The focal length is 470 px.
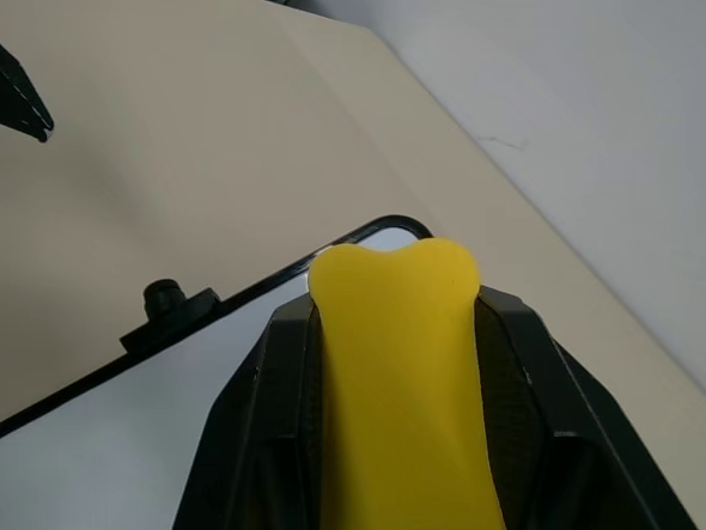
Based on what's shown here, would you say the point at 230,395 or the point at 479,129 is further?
the point at 479,129

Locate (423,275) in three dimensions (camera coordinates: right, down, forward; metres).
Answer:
(0.014, 0.002, 0.093)

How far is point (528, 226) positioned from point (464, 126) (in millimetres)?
192

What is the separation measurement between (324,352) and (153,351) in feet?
0.340

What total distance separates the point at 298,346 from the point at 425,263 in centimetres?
3.2

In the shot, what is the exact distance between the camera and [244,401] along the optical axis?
0.224 feet

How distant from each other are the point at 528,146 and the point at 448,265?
1.960 feet

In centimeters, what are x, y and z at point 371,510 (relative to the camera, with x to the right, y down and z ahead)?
(0.3, 4.0, 7.6)

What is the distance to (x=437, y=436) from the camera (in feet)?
0.263

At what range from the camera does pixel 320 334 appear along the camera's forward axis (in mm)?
88

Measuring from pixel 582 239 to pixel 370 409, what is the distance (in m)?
0.588

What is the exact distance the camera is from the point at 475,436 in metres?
0.081

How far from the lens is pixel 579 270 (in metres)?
0.586

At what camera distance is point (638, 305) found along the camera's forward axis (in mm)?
557

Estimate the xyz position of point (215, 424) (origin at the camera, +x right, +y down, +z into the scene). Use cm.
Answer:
(-1.9, 2.2, 6.5)

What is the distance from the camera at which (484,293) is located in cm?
9.2

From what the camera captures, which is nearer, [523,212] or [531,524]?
[531,524]

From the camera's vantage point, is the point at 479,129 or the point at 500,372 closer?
the point at 500,372

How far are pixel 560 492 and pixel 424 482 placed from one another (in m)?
0.022

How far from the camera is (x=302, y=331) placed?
8.1cm

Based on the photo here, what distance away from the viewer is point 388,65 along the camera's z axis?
0.740 meters
